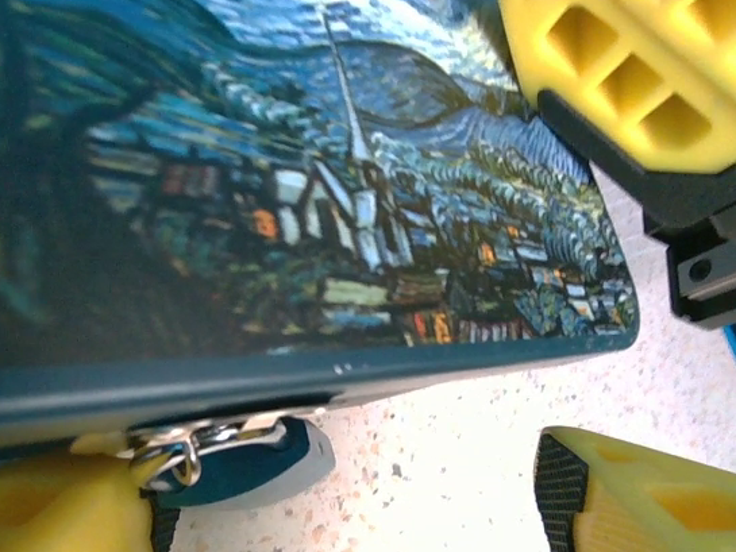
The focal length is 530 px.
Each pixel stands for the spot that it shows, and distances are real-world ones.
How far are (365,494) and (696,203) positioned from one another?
101 millimetres

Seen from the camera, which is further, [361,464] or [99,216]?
[361,464]

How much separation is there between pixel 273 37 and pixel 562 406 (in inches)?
7.89

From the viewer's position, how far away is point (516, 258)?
79mm

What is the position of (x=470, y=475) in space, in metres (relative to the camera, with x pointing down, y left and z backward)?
(0.062, -0.032, -0.167)

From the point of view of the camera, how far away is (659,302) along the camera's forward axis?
348 mm

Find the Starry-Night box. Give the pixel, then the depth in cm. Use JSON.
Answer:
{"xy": [323, 207], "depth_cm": 5.8}

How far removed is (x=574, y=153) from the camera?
10.5 centimetres

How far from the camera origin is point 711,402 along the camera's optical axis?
0.348 m

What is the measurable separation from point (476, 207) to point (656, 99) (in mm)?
40

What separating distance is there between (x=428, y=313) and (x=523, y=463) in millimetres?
146

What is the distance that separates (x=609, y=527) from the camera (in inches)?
2.74

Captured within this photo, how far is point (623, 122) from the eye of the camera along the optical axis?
0.311 ft

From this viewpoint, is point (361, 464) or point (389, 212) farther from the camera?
point (361, 464)

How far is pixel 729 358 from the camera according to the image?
0.416 m

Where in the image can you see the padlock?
(241, 459)

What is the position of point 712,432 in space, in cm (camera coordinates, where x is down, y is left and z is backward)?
(9.6, -21.0, -32.9)

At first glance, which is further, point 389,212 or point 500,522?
point 500,522

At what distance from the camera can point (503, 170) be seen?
85 millimetres
